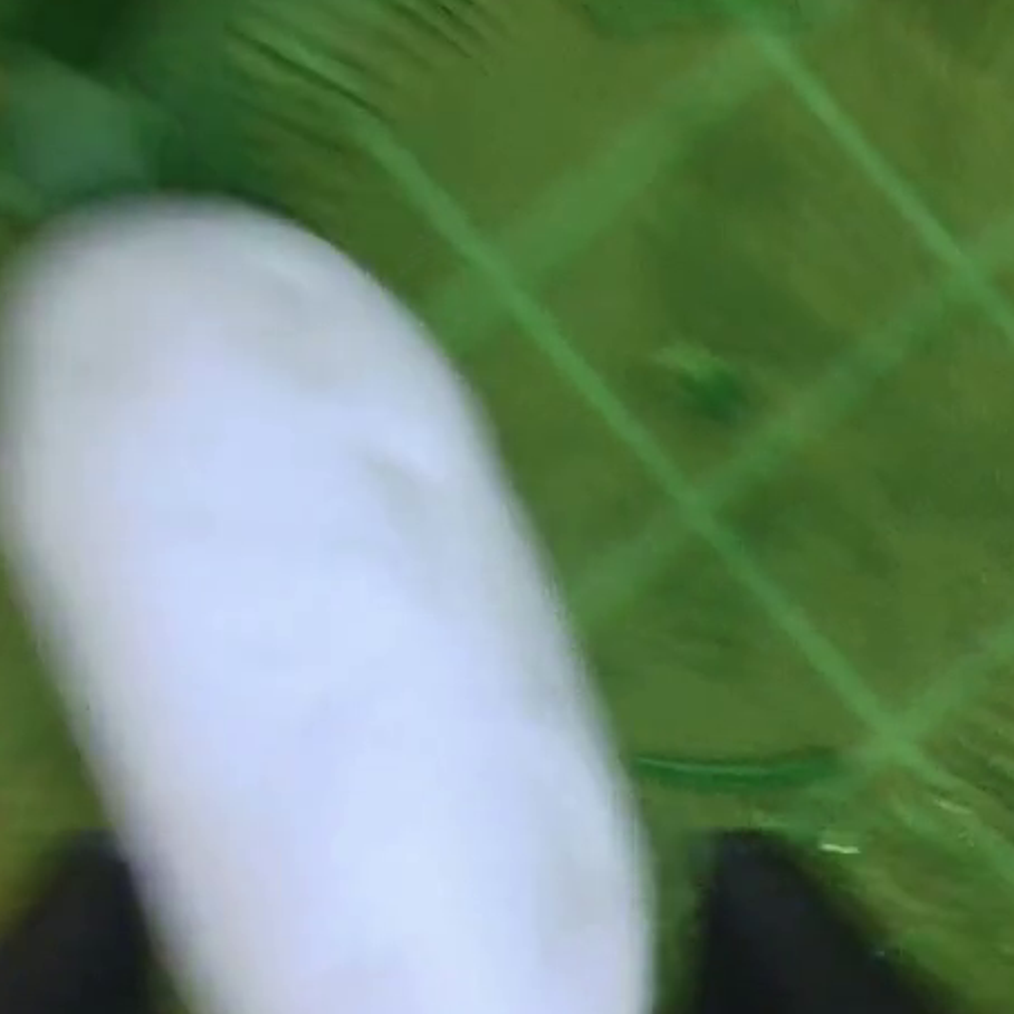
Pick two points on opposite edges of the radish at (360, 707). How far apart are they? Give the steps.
Physical span ~ 5.2 cm
Edges: (109, 808), (567, 625)
Span in pixels = sqrt((567 - 109)**2 + (808 - 625)**2) = 493 px
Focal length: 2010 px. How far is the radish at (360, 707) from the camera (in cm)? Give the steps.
Distance from the camera = focal length * physical span / span in pixels = 2010 * 5.2 / 493 = 21.2 cm
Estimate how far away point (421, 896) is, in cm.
19.7
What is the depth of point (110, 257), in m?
0.202
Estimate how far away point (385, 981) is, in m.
0.199
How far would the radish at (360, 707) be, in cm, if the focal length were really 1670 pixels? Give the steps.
Distance from the camera = focal length * physical span / span in pixels = 1670 * 5.2 / 493 = 17.6 cm
